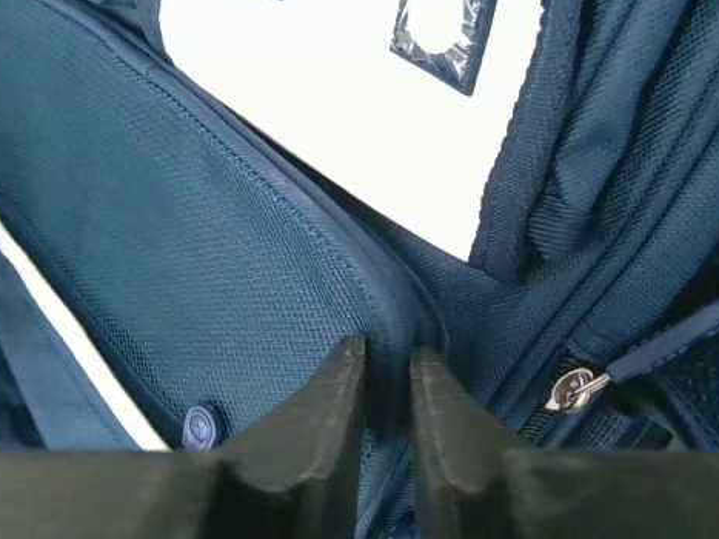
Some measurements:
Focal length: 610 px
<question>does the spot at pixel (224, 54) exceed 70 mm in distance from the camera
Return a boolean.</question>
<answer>True</answer>
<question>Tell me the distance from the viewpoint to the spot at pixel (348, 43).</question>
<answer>13.6 cm</answer>
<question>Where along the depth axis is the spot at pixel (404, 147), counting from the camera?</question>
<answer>13.2 cm</answer>
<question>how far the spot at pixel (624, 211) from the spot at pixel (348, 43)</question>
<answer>7.0 cm</answer>
